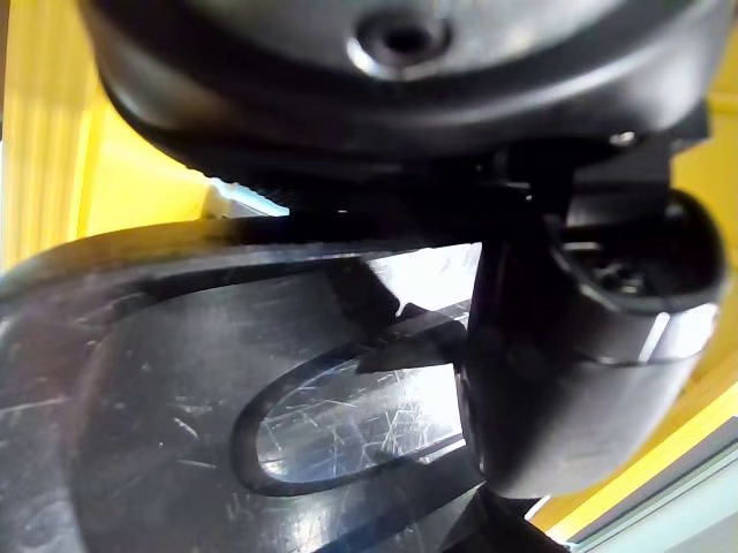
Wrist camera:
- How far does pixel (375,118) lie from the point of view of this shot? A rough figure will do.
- roughly 4 centimetres
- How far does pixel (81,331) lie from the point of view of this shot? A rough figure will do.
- roughly 6 centimetres
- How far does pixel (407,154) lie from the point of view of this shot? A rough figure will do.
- roughly 5 centimetres
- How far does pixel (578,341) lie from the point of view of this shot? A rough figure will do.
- roughly 5 centimetres
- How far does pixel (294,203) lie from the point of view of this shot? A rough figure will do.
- roughly 7 centimetres
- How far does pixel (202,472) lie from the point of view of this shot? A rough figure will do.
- roughly 9 centimetres
